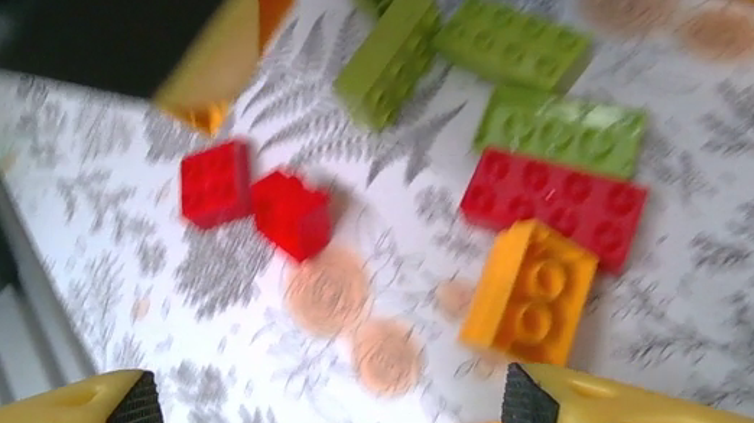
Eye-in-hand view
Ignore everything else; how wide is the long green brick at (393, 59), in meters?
roughly 0.034 m
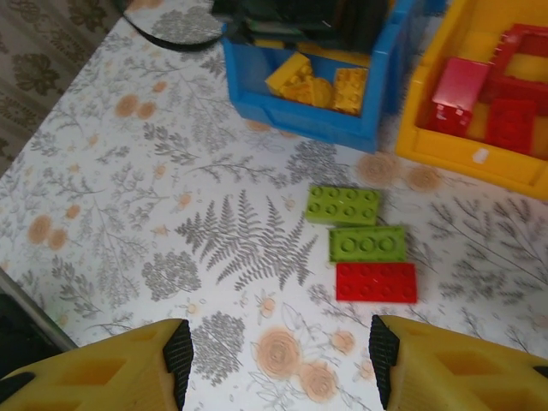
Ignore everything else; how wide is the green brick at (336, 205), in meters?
roughly 0.034 m
